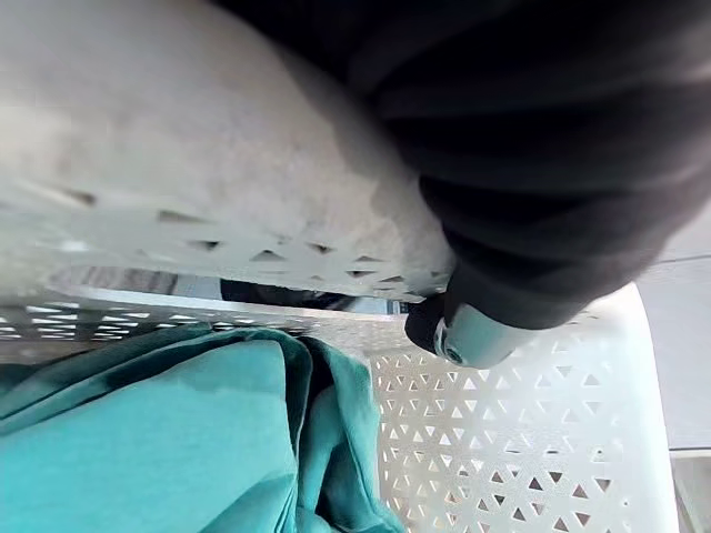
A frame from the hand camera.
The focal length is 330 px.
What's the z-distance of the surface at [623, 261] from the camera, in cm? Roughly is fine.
6 cm
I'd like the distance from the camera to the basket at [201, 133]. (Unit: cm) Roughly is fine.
5 cm
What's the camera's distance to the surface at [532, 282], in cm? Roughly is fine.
6 cm
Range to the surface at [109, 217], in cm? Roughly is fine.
5 cm
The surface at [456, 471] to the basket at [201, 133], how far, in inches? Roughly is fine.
8 in
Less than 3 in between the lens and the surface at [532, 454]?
nope
